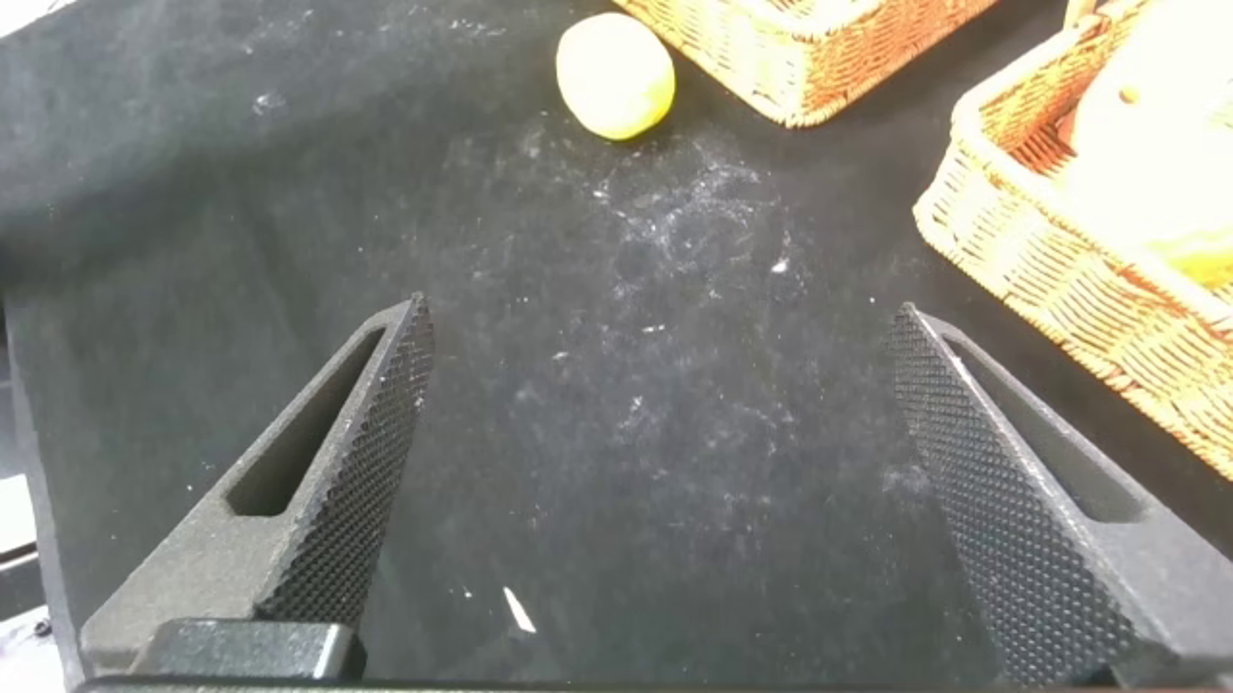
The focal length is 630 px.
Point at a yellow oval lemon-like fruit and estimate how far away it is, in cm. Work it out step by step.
Position in the image: (613, 60)
Edges: (565, 100), (665, 50)
Size in pixels = sqrt((665 - 565)**2 + (100 - 50)**2) = 112 px
Physical size ~ 6.5 cm
Distance = focal length * physical size / size in pixels = 630 * 6.5 / 112 = 36.6 cm
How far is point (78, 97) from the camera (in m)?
0.497
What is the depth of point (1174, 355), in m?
0.245
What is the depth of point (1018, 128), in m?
0.314
